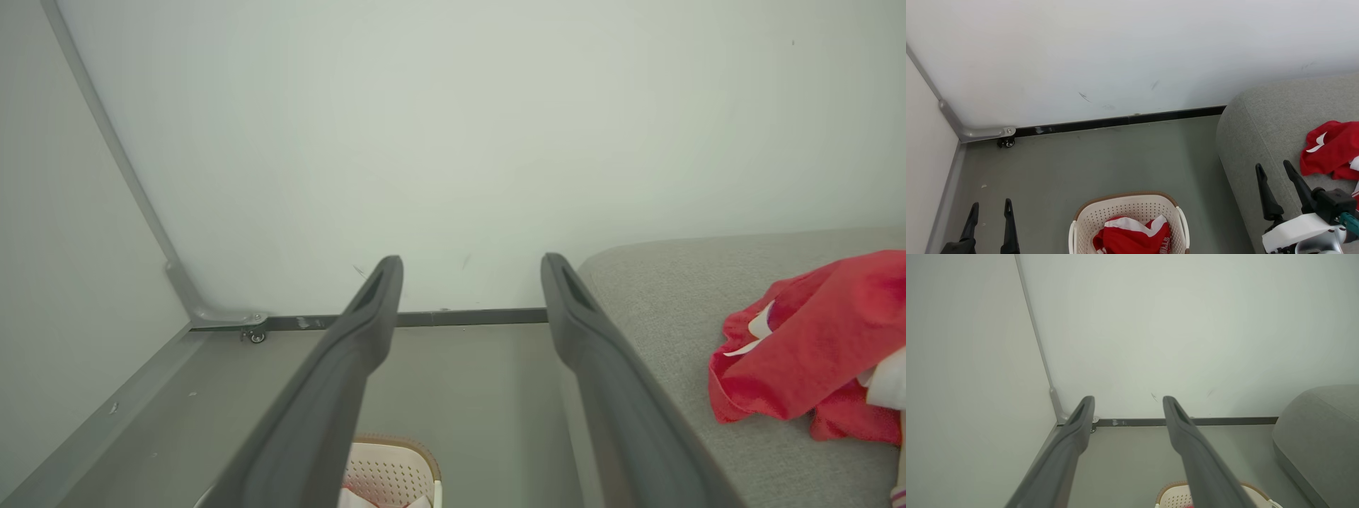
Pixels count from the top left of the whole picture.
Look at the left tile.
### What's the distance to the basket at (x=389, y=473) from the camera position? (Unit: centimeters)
I'd estimate 55.3 centimeters.

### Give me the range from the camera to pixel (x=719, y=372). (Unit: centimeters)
Estimated at 28.1 centimeters.

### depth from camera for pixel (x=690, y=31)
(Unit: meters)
Somewhere near 0.548 meters.

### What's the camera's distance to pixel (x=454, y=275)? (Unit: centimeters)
It's 87.1 centimeters away.

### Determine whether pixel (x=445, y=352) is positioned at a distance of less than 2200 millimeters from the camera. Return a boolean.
True

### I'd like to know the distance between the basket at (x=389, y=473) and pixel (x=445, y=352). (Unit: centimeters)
36.2 centimeters

